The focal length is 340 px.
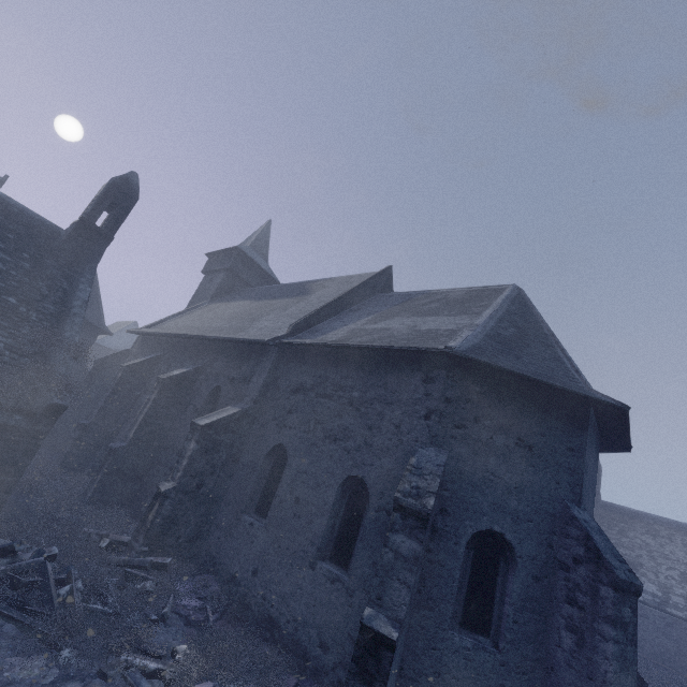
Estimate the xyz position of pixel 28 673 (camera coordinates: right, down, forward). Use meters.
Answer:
(-4.54, 4.76, 4.95)

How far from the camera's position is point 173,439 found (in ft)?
42.0

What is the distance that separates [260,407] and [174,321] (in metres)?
12.2

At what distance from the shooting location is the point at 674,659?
67.5ft

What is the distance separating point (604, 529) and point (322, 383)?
3114 centimetres

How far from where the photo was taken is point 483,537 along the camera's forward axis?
22.9ft

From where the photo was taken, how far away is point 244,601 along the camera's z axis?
8.25 meters

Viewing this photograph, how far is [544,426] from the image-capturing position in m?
7.62

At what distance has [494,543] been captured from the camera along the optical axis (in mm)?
6965

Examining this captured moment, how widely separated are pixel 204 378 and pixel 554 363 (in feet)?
39.0

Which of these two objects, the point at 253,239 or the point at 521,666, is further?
the point at 253,239

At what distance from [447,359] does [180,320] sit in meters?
17.1

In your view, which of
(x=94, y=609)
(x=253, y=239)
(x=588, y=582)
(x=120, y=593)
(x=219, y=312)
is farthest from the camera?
(x=253, y=239)

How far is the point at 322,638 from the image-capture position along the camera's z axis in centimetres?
683

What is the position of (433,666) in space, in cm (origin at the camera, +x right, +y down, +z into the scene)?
(161, 579, 616)

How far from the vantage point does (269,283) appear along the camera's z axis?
2644 centimetres

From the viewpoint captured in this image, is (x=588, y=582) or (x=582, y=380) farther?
(x=582, y=380)

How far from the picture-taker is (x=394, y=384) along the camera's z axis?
8.62 metres

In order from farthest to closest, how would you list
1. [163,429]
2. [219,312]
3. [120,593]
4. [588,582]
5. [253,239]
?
[253,239], [219,312], [163,429], [120,593], [588,582]

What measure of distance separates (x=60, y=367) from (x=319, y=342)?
7456 millimetres

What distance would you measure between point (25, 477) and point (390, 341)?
43.6 ft

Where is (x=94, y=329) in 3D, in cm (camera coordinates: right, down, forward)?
(-1735, -101, 2398)
